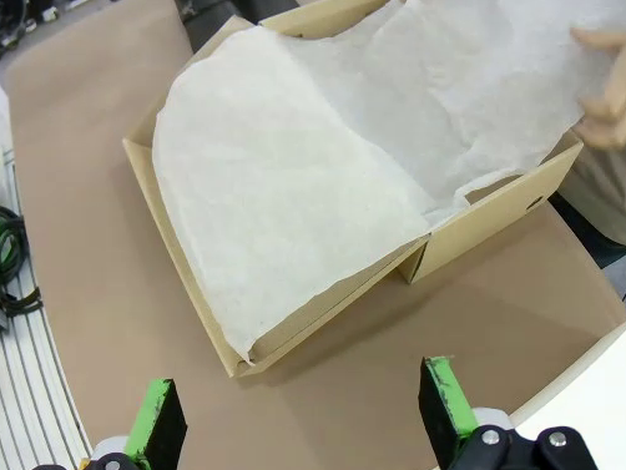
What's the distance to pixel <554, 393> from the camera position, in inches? 11.9 inches
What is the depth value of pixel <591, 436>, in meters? 0.260 meters
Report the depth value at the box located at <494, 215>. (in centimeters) 40.1 centimeters
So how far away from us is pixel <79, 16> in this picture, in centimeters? 226.1 centimeters
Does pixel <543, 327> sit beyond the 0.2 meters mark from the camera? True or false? True
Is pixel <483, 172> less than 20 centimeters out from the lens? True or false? False
